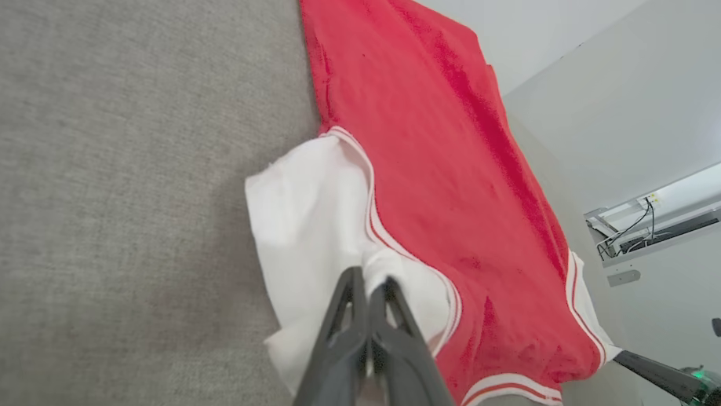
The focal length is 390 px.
**Question:** What's the camera's distance to pixel (x=121, y=53)?
(A) 30 centimeters (B) 17 centimeters (C) 54 centimeters (D) 10 centimeters
**Answer:** B

**Question:** What's the camera's distance to pixel (x=527, y=45)?
(A) 319 centimeters (B) 667 centimeters (C) 73 centimeters (D) 152 centimeters
**Answer:** C

**Question:** What's the camera's distance to pixel (x=365, y=34)?
(A) 133 centimeters (B) 64 centimeters (C) 276 centimeters (D) 31 centimeters
**Answer:** D

**Question:** What's the camera's distance to pixel (x=525, y=307)?
(A) 63 centimeters (B) 30 centimeters
**Answer:** B

**Question:** What's the camera's distance to pixel (x=284, y=97)?
(A) 42 centimeters (B) 6 centimeters (C) 22 centimeters (D) 12 centimeters
**Answer:** C

**Question:** What's the camera's distance to pixel (x=531, y=339)?
(A) 29 centimeters (B) 17 centimeters (C) 86 centimeters (D) 50 centimeters
**Answer:** A

